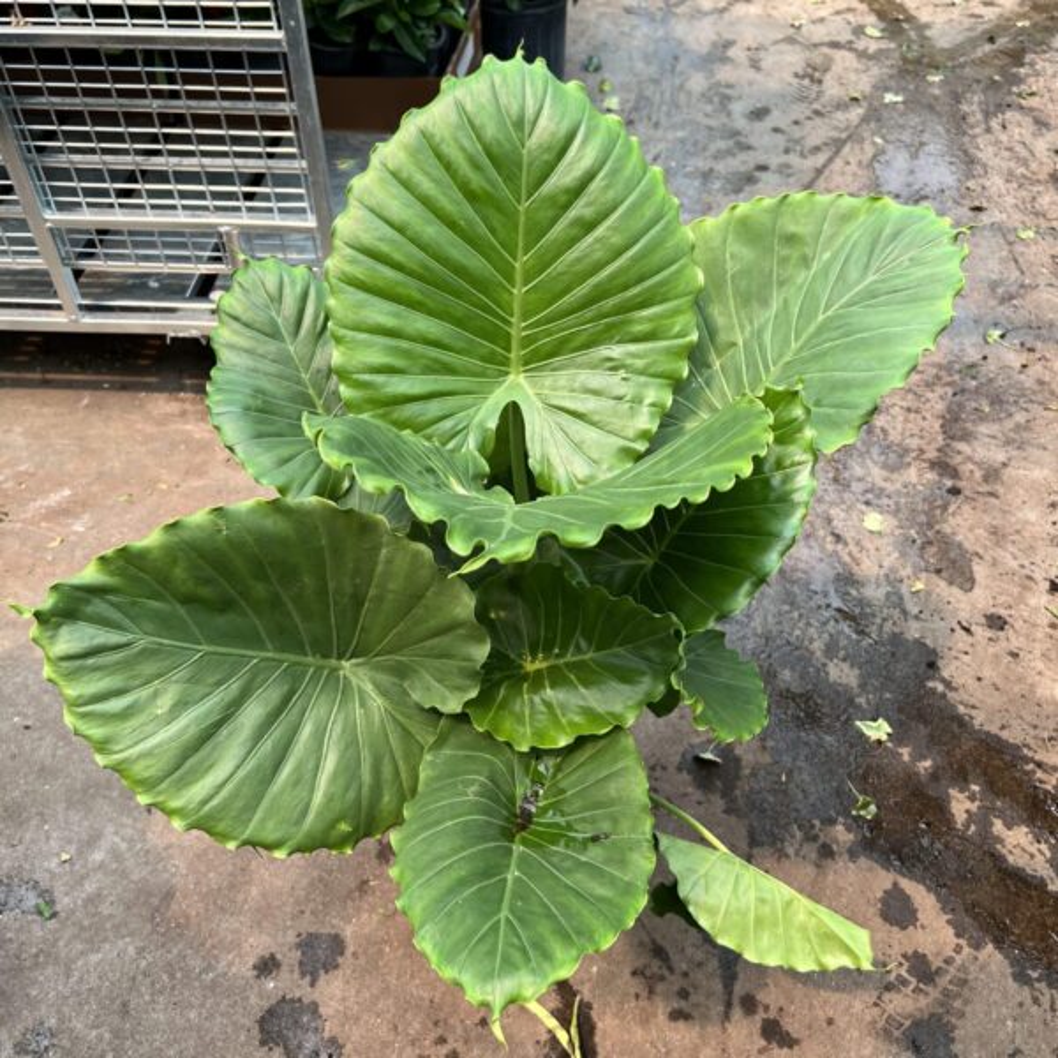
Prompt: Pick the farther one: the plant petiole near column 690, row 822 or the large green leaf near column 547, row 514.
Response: the plant petiole

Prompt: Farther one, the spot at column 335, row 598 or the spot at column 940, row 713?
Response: the spot at column 940, row 713

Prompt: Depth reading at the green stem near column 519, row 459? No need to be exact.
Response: 1.3 m

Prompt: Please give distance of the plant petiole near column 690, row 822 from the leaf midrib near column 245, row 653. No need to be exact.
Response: 0.4 m

